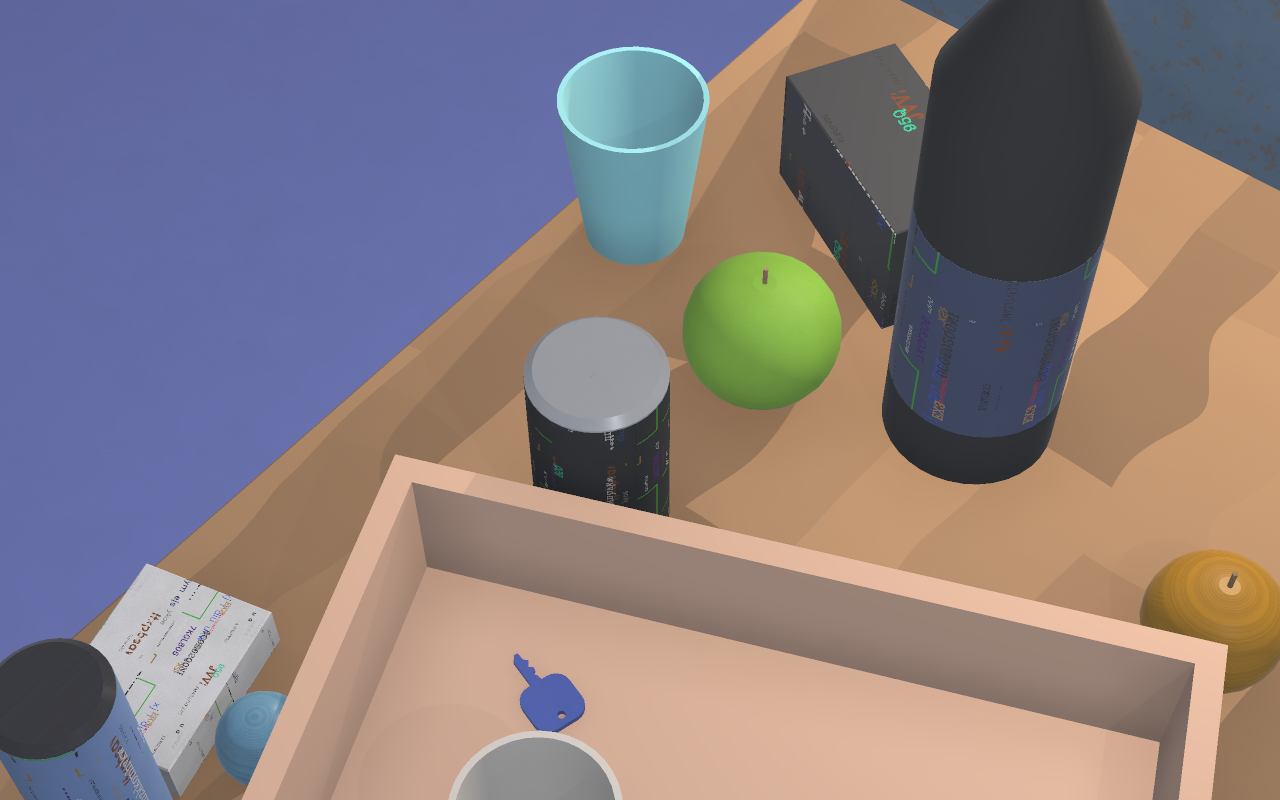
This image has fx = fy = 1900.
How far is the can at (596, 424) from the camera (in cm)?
86.6
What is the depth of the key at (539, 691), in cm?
89.6
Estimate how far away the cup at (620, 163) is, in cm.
103.1
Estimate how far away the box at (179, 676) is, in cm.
91.8
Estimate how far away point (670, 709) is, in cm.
87.8
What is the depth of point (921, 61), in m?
1.148
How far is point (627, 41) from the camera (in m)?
2.549
